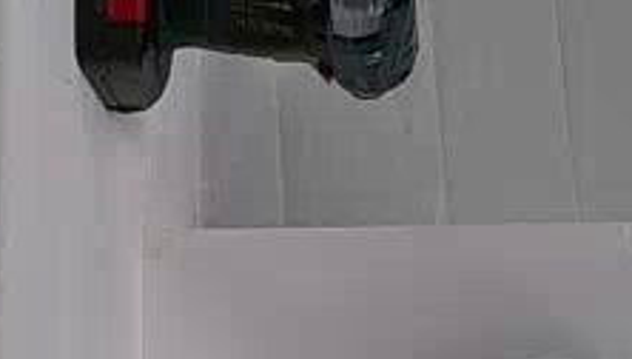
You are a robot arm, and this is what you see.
(1) Please compute the straight-line distance between the surface at (135, 44) and the surface at (24, 35).
Solution: 7.2 cm.
(2) Measure the surface at (545, 18) to the surface at (234, 169), straight line.
Solution: 62.2 cm.
(3) how far between the surface at (604, 300) and the surface at (562, 343)
Solution: 4.8 cm.
(4) What is the distance between the camera and the surface at (545, 18)?
Solution: 117.3 cm.
(5) Which sits closer to the camera, the surface at (135, 44) or the surface at (234, 169), in this frame?
Solution: The surface at (135, 44).
(6) quick check: the surface at (604, 300) or the surface at (24, 35) closer to cam?
Solution: The surface at (24, 35).
(7) Estimate how far from the lens the surface at (562, 343) is.
Solution: 49.0 cm.
